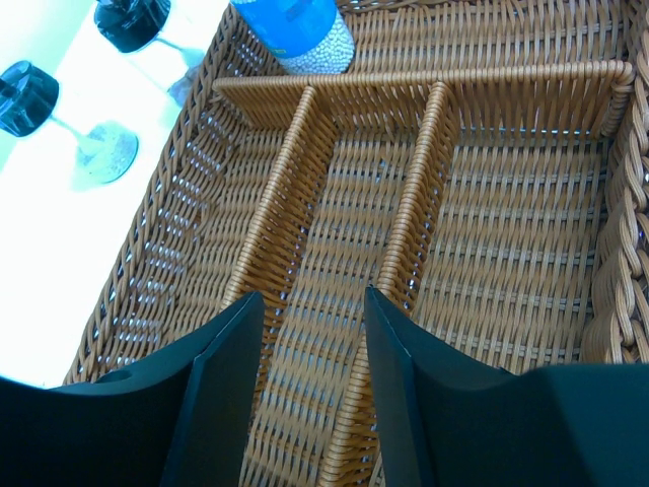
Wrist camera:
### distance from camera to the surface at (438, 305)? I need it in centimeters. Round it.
22 centimeters

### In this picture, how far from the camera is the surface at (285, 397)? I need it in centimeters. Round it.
25 centimeters

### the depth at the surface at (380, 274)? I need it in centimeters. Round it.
19 centimeters

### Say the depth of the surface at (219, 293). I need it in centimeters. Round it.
29 centimeters

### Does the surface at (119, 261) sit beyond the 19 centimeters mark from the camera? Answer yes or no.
yes

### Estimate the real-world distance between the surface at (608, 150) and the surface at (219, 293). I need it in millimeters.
258 millimeters

